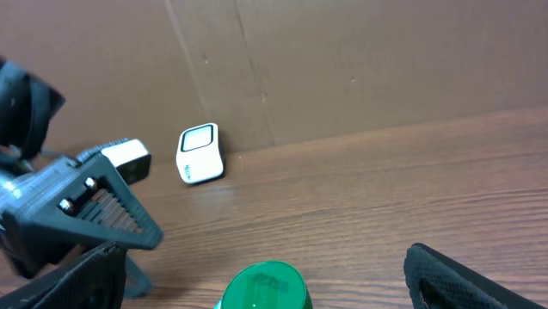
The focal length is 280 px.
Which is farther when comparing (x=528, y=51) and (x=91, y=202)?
(x=528, y=51)

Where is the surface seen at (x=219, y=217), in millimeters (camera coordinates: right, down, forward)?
(-88, 102, 453)

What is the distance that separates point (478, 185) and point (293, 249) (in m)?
0.26

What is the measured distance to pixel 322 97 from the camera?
1.934 ft

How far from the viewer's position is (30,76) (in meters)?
0.23

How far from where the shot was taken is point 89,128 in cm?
76.6

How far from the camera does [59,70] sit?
2.269ft

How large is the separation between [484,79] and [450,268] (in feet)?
1.93

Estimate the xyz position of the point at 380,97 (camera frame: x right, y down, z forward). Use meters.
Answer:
(0.217, -0.116, 0.568)

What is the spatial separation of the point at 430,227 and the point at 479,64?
0.37m

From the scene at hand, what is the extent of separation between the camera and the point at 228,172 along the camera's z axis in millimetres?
593

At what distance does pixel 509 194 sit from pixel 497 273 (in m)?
0.13

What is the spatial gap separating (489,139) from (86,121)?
3.021ft

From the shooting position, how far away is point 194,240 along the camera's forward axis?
0.41 metres

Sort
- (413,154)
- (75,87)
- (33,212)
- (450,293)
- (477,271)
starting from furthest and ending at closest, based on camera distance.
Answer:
(75,87) → (413,154) → (477,271) → (33,212) → (450,293)

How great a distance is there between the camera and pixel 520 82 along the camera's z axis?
1.668ft

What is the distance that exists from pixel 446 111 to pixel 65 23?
85.0 centimetres

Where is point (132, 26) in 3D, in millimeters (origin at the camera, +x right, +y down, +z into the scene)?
(-306, -277, 594)

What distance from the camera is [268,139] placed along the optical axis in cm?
66.0

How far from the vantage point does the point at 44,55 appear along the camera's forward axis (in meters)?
0.68

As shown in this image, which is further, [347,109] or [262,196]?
[347,109]

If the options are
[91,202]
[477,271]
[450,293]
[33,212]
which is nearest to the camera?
[450,293]

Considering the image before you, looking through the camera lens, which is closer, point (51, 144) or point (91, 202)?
point (91, 202)
